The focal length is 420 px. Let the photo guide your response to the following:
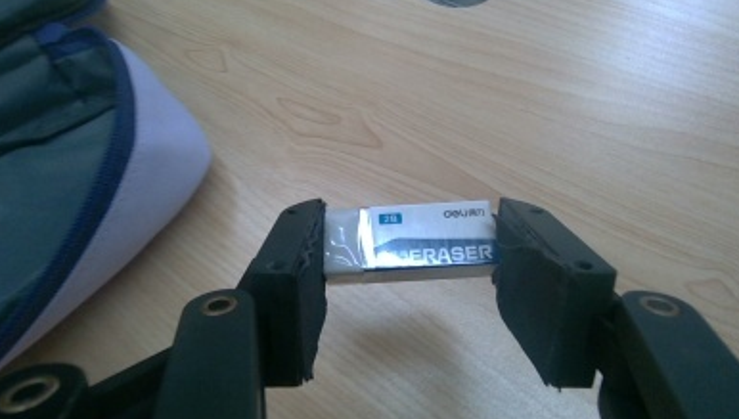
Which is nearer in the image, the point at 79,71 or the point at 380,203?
the point at 380,203

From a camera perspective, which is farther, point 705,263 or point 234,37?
point 234,37

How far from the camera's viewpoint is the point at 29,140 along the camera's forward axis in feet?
0.64

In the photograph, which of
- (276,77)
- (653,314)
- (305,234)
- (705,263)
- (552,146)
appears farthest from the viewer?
(276,77)

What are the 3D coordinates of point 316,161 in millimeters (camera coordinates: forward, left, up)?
(193, 24, 22)

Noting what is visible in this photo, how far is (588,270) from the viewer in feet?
0.23

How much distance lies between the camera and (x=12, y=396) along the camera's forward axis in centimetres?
5.5

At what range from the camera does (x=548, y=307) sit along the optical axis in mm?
76

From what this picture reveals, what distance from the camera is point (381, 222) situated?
110 millimetres

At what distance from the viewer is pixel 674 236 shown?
0.17 metres

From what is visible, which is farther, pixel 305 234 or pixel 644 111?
pixel 644 111

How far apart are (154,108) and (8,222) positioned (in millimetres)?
83

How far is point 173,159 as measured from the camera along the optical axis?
0.16 m

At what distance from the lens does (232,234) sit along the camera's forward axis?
6.93 inches

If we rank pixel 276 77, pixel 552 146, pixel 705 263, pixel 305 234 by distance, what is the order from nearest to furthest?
pixel 305 234
pixel 705 263
pixel 552 146
pixel 276 77

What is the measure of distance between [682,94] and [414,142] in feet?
0.45

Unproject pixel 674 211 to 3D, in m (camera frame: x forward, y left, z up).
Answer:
(0.172, -0.128, -0.001)

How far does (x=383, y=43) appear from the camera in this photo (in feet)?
0.76

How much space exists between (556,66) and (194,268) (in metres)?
0.20

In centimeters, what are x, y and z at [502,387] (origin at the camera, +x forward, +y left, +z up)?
(14.3, -4.6, -6.1)

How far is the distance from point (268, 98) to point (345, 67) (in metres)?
0.04

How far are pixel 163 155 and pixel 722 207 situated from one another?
0.739ft

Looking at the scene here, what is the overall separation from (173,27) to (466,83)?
17.5 centimetres
